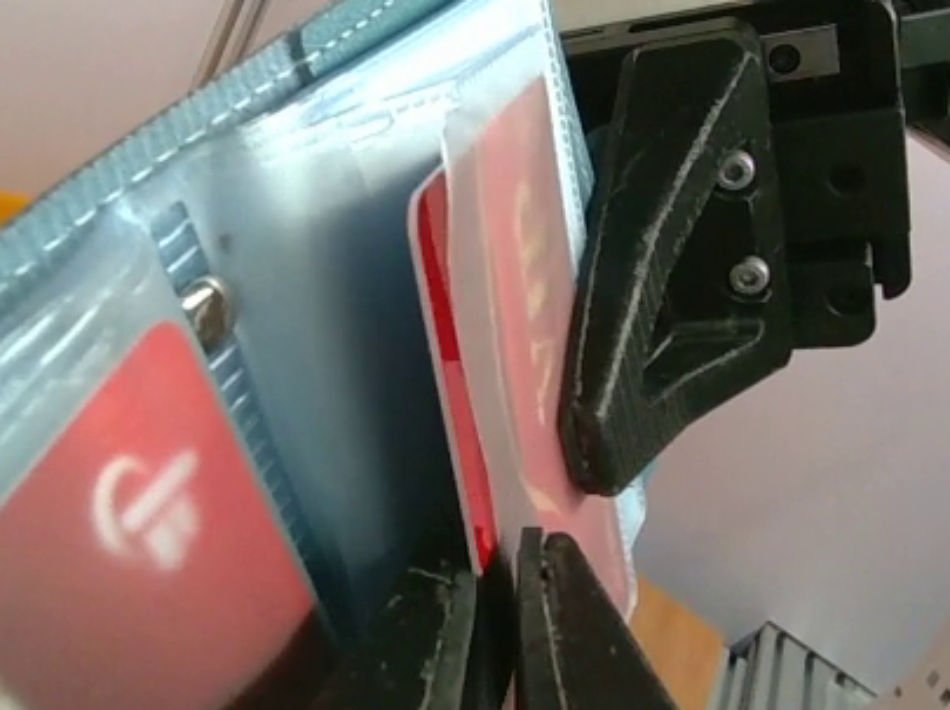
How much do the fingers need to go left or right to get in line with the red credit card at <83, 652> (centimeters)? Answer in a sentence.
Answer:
Compared with the fingertips, the red credit card at <83, 652> sits off to the side by 3.0 centimeters to the left.
